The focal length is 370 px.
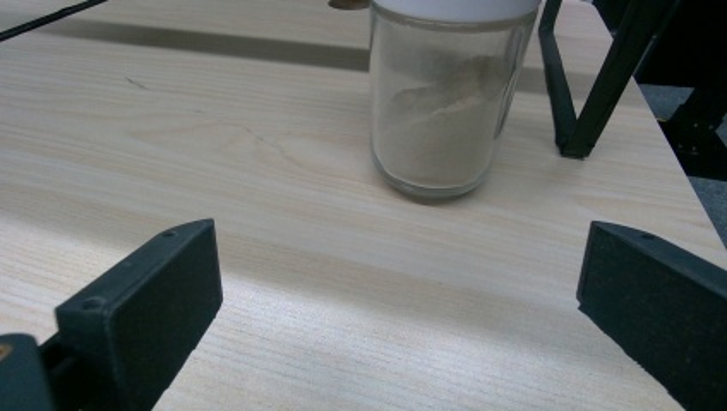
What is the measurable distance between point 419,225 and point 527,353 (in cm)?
9.2

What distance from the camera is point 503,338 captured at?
181 mm

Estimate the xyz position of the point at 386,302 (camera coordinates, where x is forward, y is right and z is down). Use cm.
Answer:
(19.5, 1.2, 5.1)

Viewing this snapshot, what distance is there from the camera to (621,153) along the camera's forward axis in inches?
11.37

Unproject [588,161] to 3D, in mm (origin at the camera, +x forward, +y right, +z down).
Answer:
(281, 171, -33)

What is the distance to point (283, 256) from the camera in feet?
0.706

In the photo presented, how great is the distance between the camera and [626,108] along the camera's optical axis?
0.336m

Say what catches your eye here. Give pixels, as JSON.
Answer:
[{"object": "clear glossy glass shaker", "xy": [441, 103]}]

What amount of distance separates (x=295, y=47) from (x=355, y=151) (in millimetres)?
207

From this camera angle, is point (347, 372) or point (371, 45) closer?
point (347, 372)

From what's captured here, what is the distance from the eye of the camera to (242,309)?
0.191 metres

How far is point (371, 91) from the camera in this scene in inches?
9.07

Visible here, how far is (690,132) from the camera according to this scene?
120.8 centimetres

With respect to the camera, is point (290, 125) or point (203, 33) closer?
point (290, 125)

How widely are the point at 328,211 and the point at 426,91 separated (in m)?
0.095

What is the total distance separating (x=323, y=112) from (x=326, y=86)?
0.047 meters

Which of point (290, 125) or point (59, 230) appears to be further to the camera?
point (290, 125)

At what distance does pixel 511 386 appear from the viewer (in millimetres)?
165
